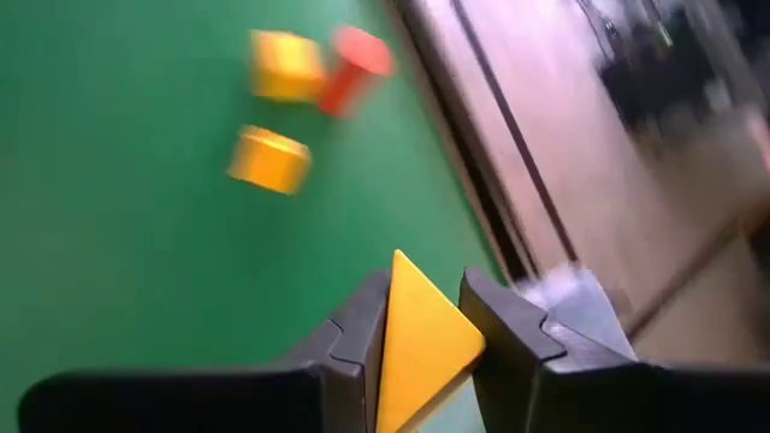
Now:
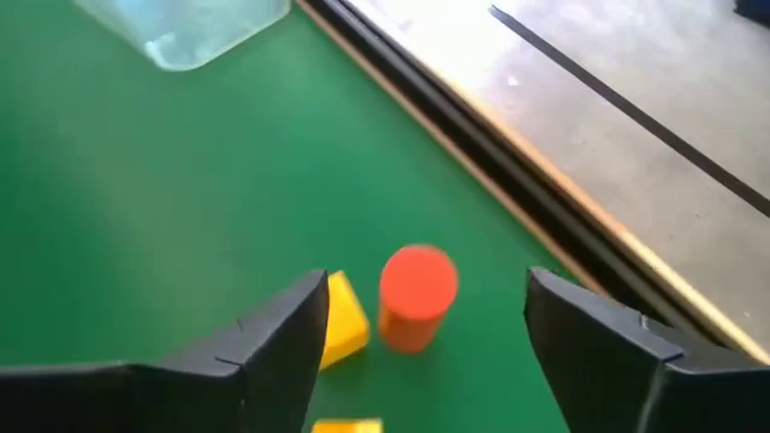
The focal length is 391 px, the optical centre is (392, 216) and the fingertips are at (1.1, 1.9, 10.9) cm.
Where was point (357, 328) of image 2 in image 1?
[308, 70]
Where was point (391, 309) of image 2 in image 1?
[346, 60]
